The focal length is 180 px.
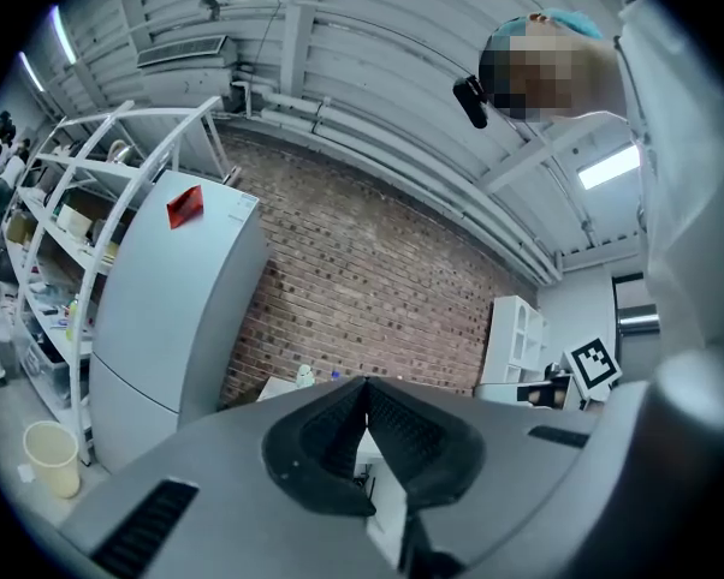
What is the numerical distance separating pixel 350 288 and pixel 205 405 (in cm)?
111.6

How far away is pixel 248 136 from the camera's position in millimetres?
1180

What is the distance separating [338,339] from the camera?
119.4 centimetres

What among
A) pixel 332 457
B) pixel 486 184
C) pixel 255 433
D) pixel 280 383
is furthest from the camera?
pixel 486 184

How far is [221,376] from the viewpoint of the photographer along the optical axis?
83.1cm

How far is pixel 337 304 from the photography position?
1228mm

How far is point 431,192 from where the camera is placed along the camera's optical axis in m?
1.459

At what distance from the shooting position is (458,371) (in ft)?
4.837

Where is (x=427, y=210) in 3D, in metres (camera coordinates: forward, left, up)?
(1.635, -0.638, 0.767)

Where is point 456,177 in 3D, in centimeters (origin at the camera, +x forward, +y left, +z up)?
(122.5, -75.3, 89.8)

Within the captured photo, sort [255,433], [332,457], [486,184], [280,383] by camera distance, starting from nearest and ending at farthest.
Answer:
[255,433], [332,457], [280,383], [486,184]

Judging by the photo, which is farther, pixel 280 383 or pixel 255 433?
pixel 280 383

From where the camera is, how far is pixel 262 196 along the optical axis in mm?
1163

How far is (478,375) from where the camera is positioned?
154.7cm

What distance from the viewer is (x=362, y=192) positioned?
143.1 centimetres

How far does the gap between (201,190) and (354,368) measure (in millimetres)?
1283

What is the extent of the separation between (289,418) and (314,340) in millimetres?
1157

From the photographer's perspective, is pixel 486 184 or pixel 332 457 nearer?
pixel 332 457

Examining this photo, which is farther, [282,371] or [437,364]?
[437,364]

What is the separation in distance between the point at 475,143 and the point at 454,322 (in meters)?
1.621

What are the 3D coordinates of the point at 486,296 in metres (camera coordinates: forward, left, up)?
(1.728, -1.329, -0.069)

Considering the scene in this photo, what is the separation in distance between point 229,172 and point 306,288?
104.1 centimetres

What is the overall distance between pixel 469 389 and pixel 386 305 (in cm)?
123.0
